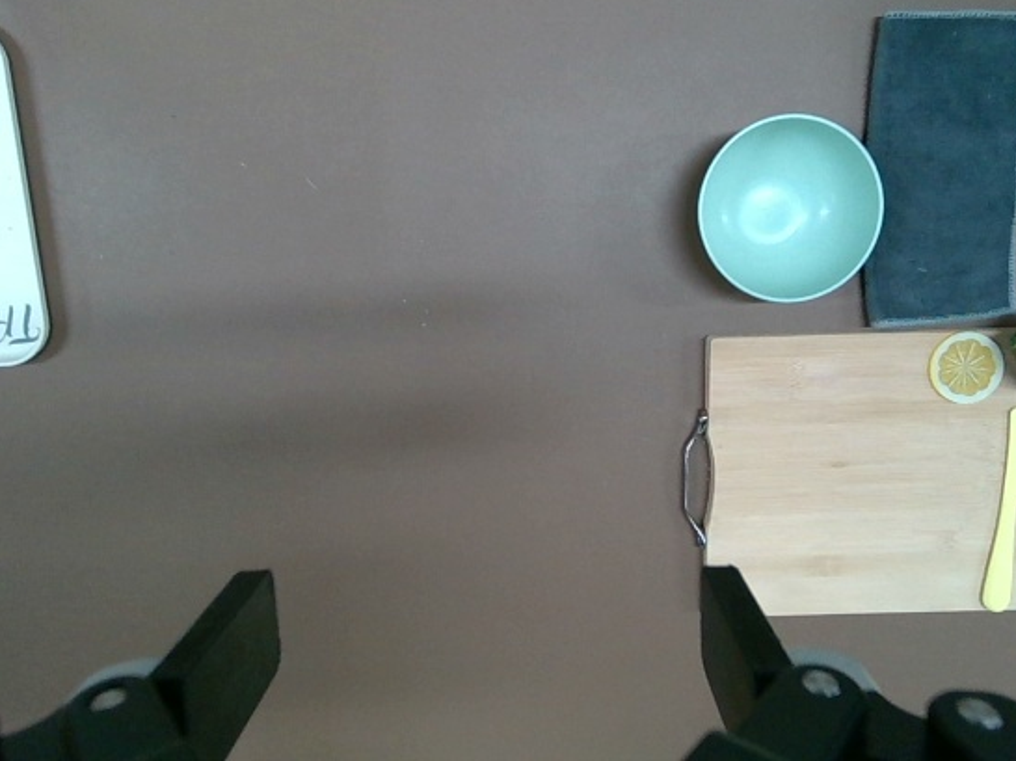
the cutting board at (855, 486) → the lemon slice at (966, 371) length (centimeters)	13
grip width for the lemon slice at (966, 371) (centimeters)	6
